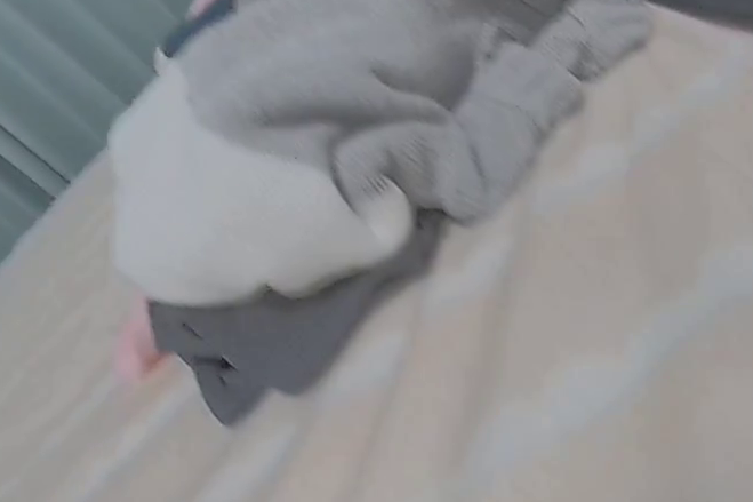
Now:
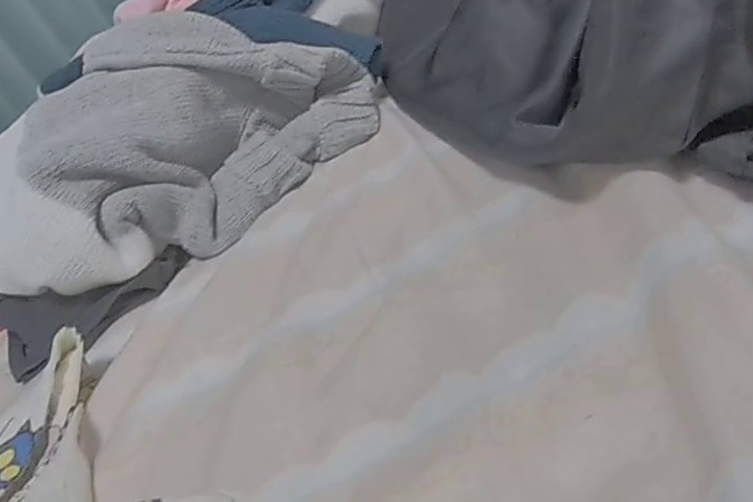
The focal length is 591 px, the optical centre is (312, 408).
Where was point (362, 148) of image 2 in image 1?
[643, 57]
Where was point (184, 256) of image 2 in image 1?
[442, 222]
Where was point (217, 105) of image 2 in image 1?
[446, 16]
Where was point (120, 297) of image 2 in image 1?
[371, 290]
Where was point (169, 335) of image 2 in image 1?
[484, 333]
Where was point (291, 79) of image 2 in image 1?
out of view
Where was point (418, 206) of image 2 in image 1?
out of view
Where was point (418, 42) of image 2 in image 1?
out of view
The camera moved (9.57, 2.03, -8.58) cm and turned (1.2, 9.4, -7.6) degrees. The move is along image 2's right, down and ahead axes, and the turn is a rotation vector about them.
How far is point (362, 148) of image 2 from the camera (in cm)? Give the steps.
In image 1: (643, 57)
Lens distortion: too large to triangulate
Depth by eye ≈ 31.4 cm
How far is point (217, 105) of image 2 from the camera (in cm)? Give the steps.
In image 1: (446, 16)
Lens distortion: too large to triangulate
Depth by eye ≈ 30.7 cm
